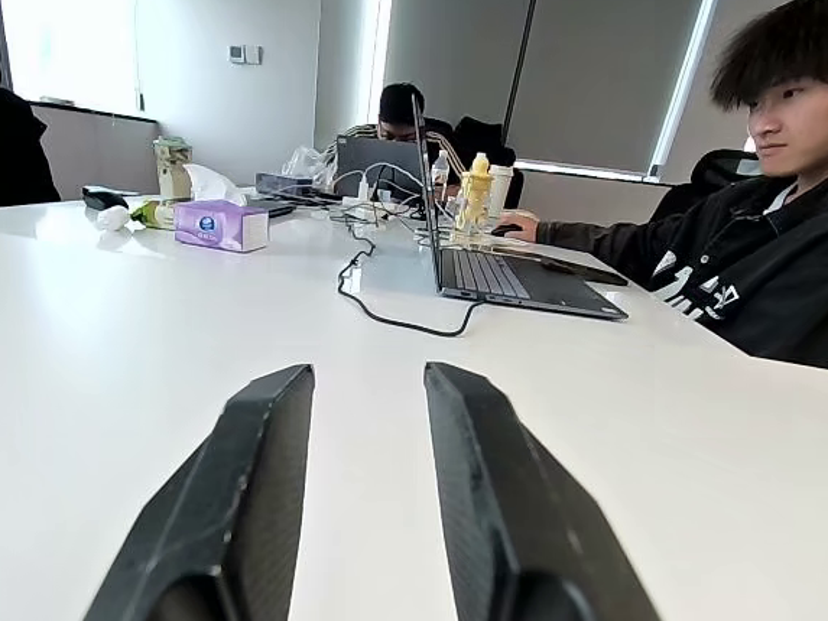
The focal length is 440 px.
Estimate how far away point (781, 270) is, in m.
0.661
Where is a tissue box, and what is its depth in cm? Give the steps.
Pixel: (221, 228)
Opposite edges: (174, 226), (269, 226)
Apparent size = 269 - 174 = 95 px
Actual size: about 15.7 cm
Distance = focal length * actual size / apparent size = 440 * 15.7 / 95 = 72.7 cm
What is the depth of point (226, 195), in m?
0.767
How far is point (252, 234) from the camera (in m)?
0.761
